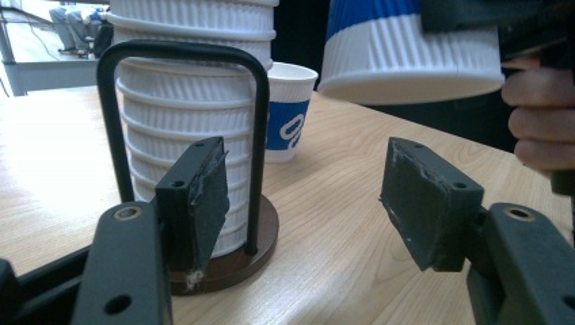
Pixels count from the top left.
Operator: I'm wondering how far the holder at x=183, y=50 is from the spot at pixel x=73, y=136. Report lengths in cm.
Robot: About 27.8 centimetres
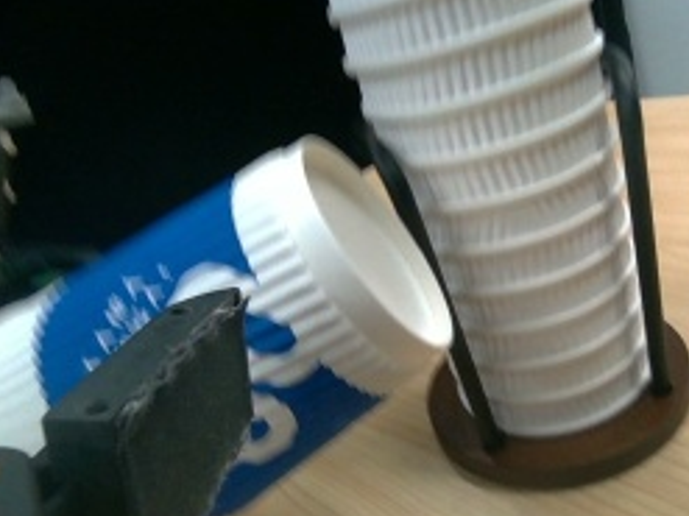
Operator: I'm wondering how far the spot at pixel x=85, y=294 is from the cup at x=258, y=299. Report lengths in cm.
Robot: About 4.0 centimetres
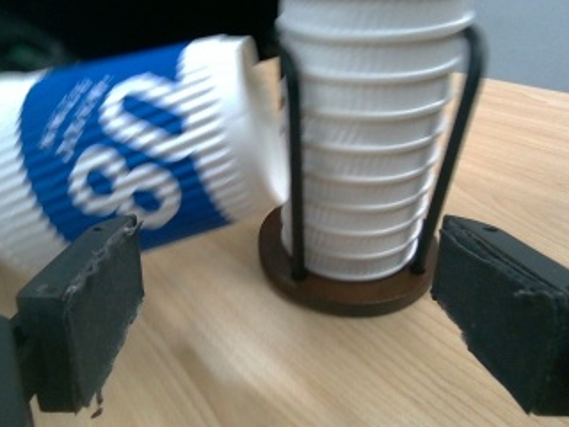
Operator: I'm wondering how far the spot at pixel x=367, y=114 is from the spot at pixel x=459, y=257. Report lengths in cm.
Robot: About 8.1 centimetres
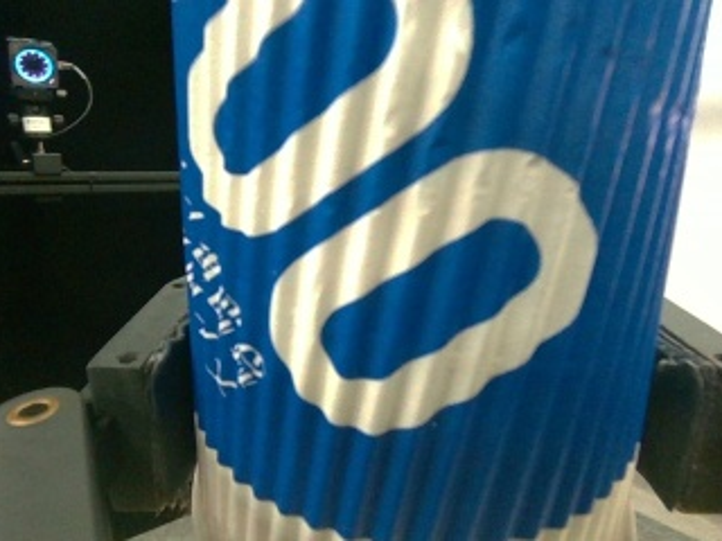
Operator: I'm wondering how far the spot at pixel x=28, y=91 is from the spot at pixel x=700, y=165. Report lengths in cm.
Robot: About 165.8 centimetres
